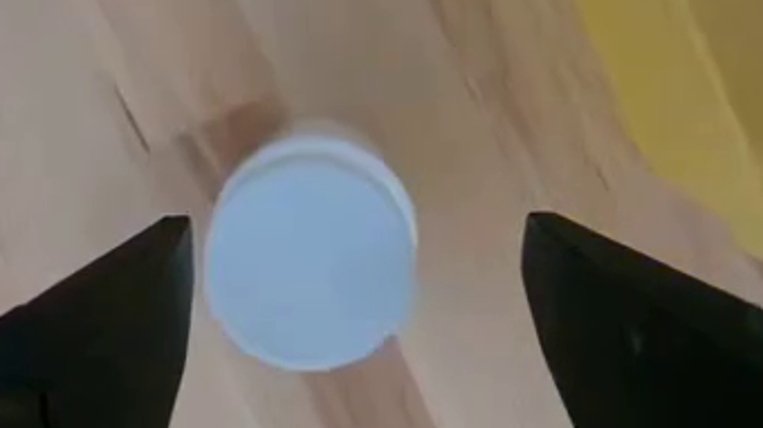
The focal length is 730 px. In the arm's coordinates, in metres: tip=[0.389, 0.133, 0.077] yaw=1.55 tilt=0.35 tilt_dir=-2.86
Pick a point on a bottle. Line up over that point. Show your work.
Bottle: at (310, 249)
Where the gripper would land: (367, 237)
Offset right in the picture ~ -0.010 m
Offset up in the picture ~ -0.001 m
Picture right, in the arm's axes = (cos(yaw), sin(yaw)) = (cos(1.55), sin(1.55)) = (0.021, 1.000)
Picture up, in the arm's axes = (-sin(yaw), cos(yaw)) = (-1.000, 0.021)
Move = offset right * picture right + offset up * picture up = -0.010 * (0.021, 1.000) + (-0.001) * (-1.000, 0.021) = (0.001, -0.010) m
Target = tip + move = (0.389, 0.133) + (0.001, -0.010) = (0.390, 0.123) m
Length of the move = sqrt(0.001**2 + (-0.010)**2) = 0.010 m
Lined up to begin with (within 0.02 m)? 0.010 < 0.02, so yes
